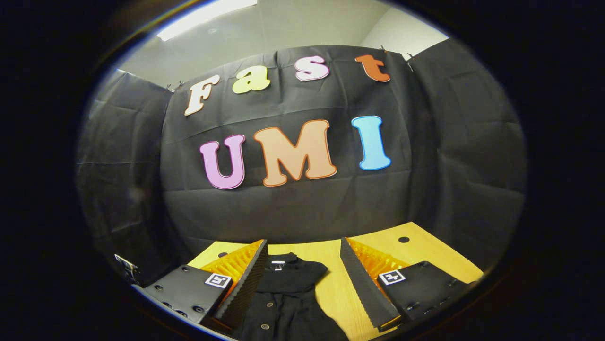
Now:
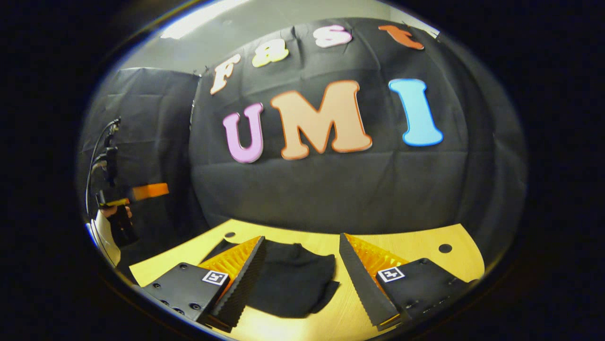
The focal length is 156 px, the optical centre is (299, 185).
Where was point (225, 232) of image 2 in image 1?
[218, 252]
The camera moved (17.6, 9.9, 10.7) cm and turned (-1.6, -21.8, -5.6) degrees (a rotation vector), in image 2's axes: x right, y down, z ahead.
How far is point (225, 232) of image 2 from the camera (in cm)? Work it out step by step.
Same point in image 1: (218, 252)
Lens distortion: too large to triangulate
Estimated depth ≈ 62.0 cm
